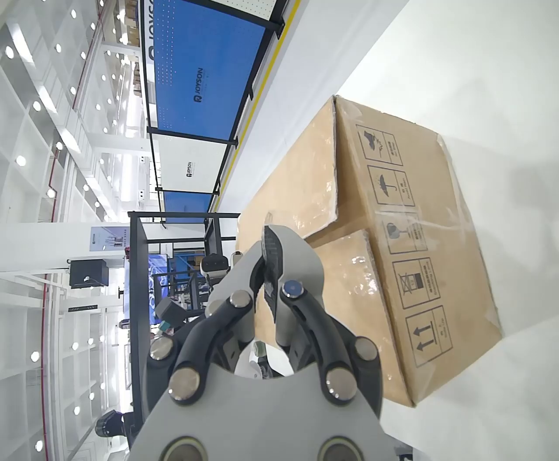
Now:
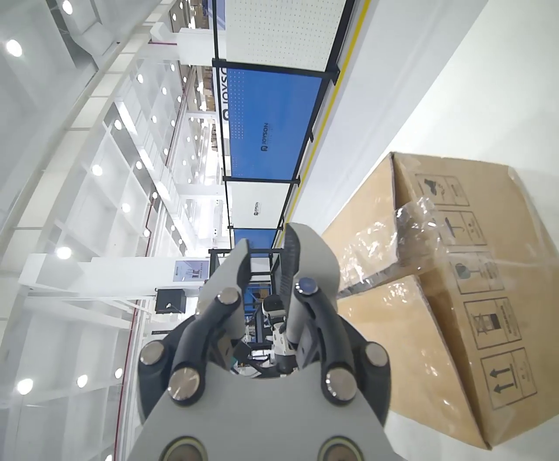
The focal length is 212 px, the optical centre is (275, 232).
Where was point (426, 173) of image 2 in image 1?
[366, 126]
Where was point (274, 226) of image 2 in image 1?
[209, 190]
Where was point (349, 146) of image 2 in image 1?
[291, 109]
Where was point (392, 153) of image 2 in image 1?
[334, 97]
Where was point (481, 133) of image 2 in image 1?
[419, 97]
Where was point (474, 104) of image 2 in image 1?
[417, 66]
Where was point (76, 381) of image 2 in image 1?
out of view
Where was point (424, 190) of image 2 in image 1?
[363, 143]
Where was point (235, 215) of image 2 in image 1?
[164, 176]
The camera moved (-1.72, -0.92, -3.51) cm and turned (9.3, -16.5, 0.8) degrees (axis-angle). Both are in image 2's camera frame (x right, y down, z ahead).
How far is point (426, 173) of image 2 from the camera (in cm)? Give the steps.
In image 1: (366, 126)
Lens distortion: too large to triangulate
Depth by eye: about 19.4 cm
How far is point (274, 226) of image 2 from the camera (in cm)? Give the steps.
In image 1: (209, 190)
Lens distortion: small
Without the rotation = (209, 190) rotated by (-9.3, 16.5, -0.8) degrees = (272, 227)
Disparity in x = 272 - 274 = -2 px, too small to triangulate
Depth by eye: about 406.9 cm
